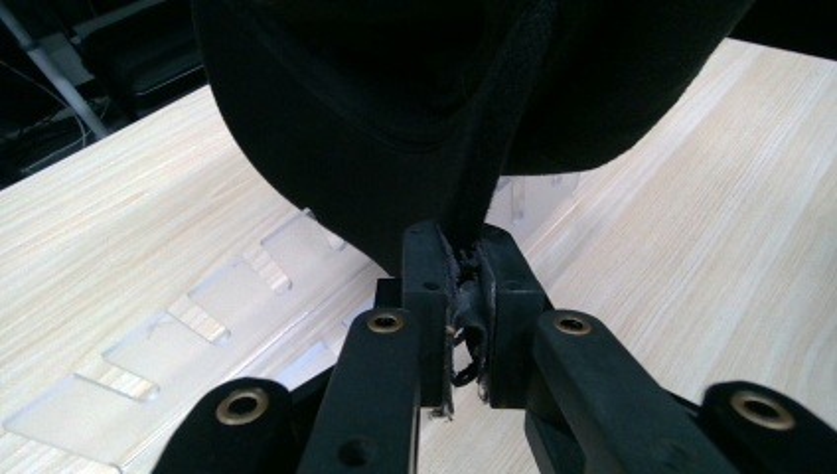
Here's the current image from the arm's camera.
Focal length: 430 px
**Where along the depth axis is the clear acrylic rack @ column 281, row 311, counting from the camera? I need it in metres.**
0.231 m

